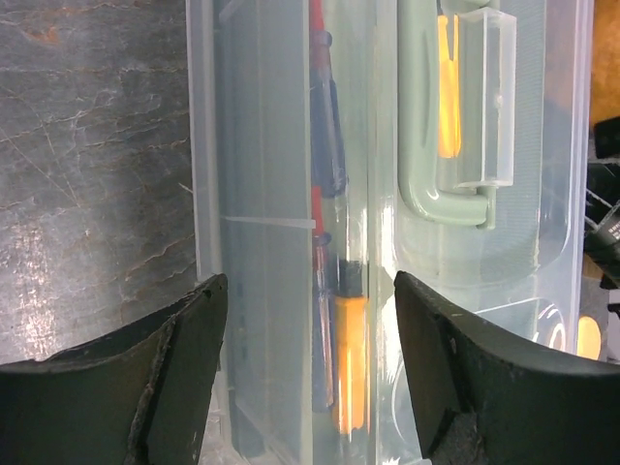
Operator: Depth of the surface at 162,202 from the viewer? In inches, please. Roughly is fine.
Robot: Somewhere near 12 inches.
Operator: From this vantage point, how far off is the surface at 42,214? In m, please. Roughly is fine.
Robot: The depth is 0.27 meters.
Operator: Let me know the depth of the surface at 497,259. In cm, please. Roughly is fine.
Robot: It's 21 centimeters away.
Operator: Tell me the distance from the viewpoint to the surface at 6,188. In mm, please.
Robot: Roughly 259 millimeters from the viewpoint.
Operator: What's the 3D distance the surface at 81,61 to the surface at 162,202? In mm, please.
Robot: Estimated: 117 millimeters.
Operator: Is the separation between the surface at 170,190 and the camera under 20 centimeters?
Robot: No.
